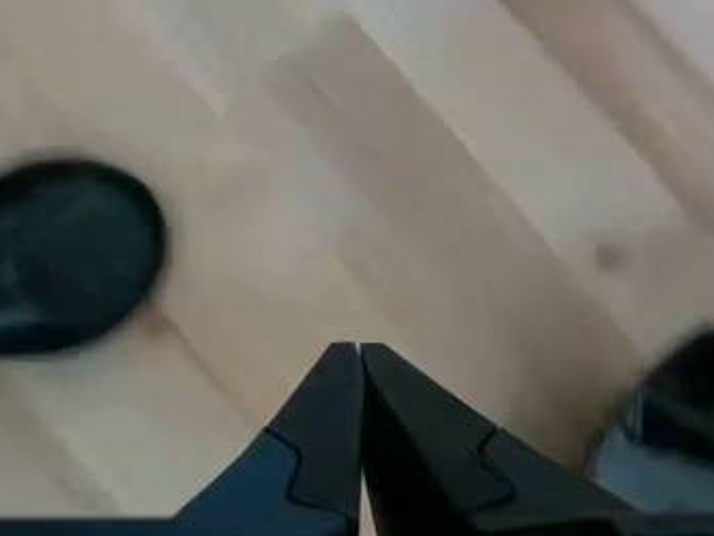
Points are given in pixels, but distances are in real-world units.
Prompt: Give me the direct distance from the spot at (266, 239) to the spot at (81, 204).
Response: About 48 mm, straight-line.

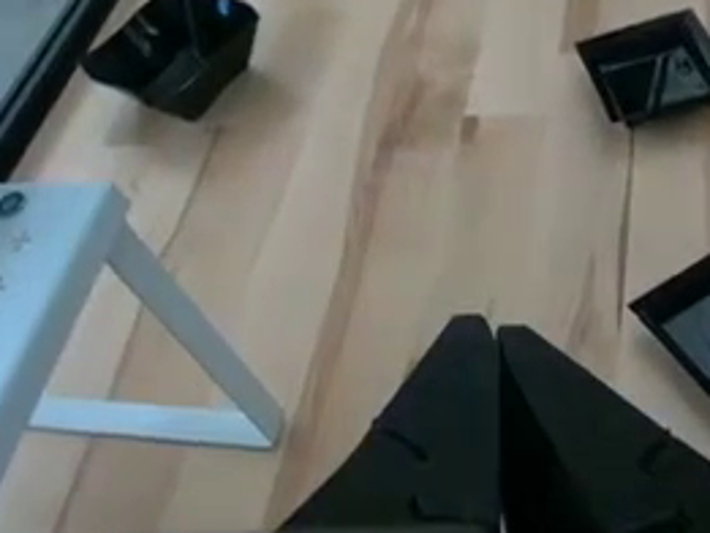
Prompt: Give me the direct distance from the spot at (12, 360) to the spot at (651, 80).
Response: About 313 mm, straight-line.

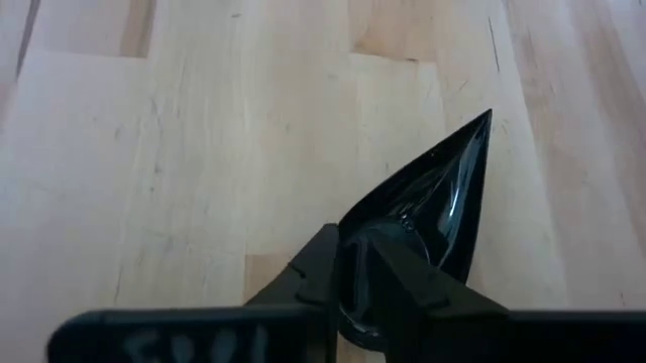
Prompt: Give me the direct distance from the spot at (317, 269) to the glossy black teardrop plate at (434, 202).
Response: About 56 mm, straight-line.

